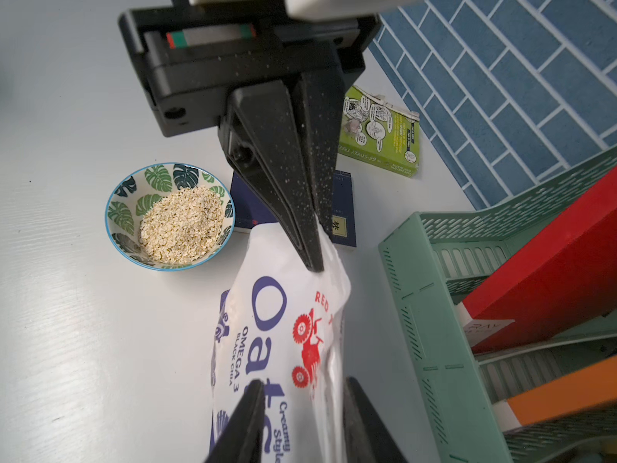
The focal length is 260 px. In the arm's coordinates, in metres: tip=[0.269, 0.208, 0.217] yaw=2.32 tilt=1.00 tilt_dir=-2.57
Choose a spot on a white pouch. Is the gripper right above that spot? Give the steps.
White pouch: pixel (258, 333)
Where the gripper would land: (294, 389)
Error right in the picture ≈ -0.012 m
Error up in the picture ≈ 0.024 m
Picture right, in the arm's axes = (cos(yaw), sin(yaw)) = (cos(2.32), sin(2.32)) = (-0.681, 0.732)
Picture up, in the arm's axes = (-sin(yaw), cos(yaw)) = (-0.732, -0.681)
Move = error right × picture right + error up × picture up = -0.012 × (-0.681, 0.732) + 0.024 × (-0.732, -0.681) = (-0.009, -0.025) m
New position = tip + move = (0.269, 0.208) + (-0.009, -0.025) = (0.260, 0.183) m
Length of the move = √((-0.009)² + (-0.025)²) = 0.027 m
Lined up (within 0.02 m)? 0.027 ≥ 0.02, so no
